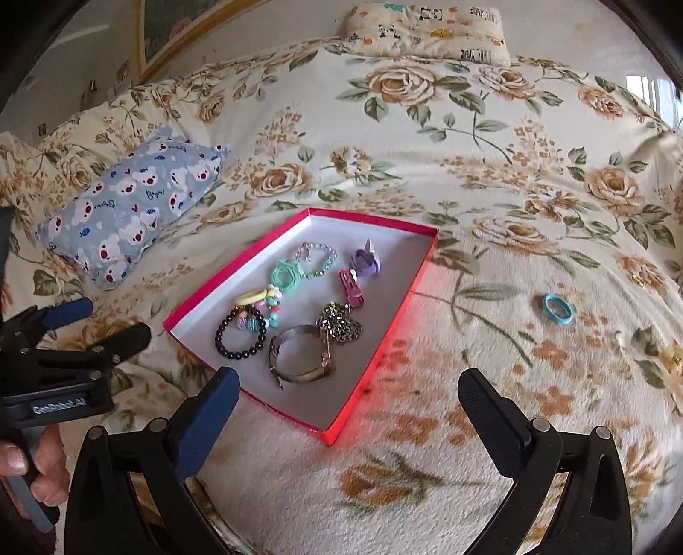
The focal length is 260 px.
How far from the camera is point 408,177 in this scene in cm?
53.9

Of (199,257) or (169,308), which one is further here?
(199,257)

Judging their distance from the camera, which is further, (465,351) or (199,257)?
(199,257)

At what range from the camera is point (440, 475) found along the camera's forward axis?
123mm

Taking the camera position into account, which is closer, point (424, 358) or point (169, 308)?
point (424, 358)

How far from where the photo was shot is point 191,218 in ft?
2.02

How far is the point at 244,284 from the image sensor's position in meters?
0.31

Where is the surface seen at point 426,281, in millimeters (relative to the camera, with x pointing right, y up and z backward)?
(91, 13, -291)

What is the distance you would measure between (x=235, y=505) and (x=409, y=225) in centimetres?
36.4

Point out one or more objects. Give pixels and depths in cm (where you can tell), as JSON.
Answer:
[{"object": "black bead bracelet", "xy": [239, 331]}, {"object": "panda-print pillow", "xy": [427, 25]}, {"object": "blue bear-print pillow", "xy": [132, 205], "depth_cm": 44.6}, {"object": "watch", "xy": [298, 354], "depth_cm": 22.3}, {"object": "red shallow box", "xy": [417, 271]}, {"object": "blue hair ring", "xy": [558, 310]}]

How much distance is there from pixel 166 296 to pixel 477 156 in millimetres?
664

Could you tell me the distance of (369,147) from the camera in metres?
0.55

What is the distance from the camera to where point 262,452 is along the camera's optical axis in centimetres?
15.6

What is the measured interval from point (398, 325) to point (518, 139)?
54.7 centimetres

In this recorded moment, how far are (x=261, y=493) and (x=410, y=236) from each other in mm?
338

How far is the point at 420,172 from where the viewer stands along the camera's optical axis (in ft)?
1.76

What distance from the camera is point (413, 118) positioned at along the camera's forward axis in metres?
0.49

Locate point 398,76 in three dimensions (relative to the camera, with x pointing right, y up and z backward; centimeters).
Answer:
(12.3, 51.0, -45.7)
